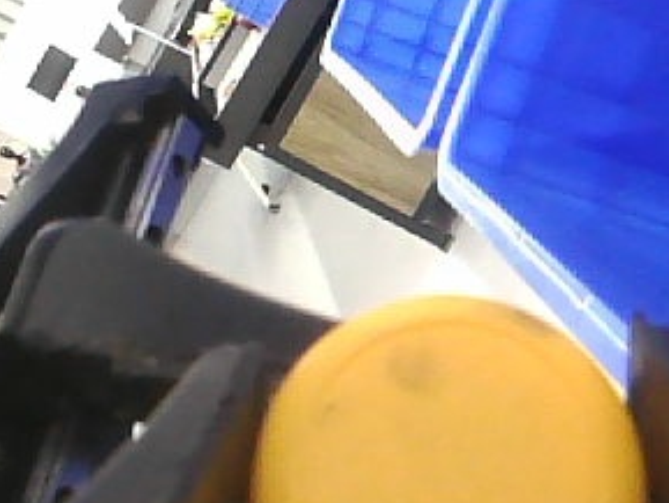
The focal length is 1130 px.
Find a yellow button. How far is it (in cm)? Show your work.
Pixel: (450, 474)
Endpoints: (255, 494), (644, 494)
Span in the image = 644 − 255 = 389 px
Physical span ≈ 3.5 cm
Depth = focal length × physical span ÷ span in the image = 1130 × 3.5 ÷ 389 = 10.2 cm
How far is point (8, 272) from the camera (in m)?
0.181
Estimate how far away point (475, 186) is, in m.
0.507
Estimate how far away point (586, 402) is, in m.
0.106
